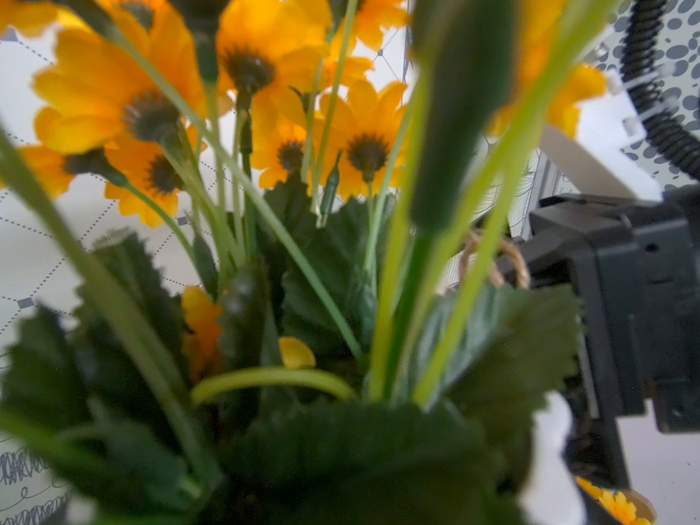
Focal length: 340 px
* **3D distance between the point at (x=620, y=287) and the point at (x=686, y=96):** 608 millimeters
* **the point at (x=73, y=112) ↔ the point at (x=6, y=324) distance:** 206 millimeters
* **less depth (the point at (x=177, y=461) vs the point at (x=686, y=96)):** the point at (x=177, y=461)
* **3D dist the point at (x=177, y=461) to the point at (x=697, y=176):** 181 millimeters
